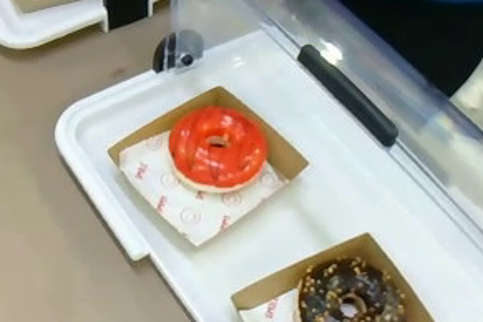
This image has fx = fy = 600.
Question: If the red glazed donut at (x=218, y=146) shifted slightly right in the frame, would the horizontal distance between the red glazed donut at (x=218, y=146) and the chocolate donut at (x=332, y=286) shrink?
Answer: Yes.

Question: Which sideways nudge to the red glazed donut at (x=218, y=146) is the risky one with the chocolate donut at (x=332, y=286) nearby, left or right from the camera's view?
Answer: Right.

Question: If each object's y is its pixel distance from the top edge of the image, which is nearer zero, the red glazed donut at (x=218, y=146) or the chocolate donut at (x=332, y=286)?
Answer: The red glazed donut.

